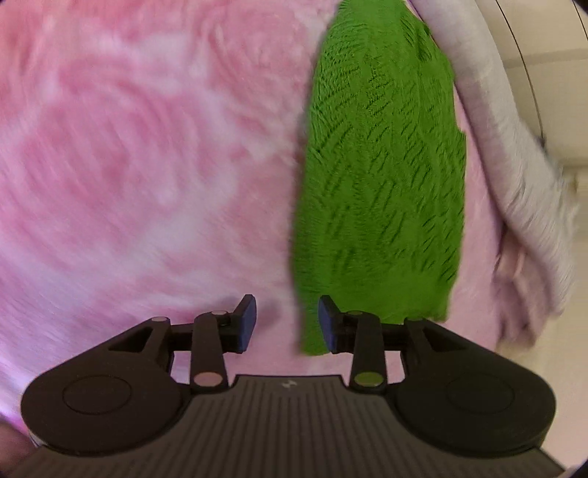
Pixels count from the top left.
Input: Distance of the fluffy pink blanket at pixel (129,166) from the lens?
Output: ~122 millimeters
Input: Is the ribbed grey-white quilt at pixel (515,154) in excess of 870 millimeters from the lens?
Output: no
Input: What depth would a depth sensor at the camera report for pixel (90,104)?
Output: ~105 millimeters
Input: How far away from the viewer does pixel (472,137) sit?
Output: ~489 millimeters
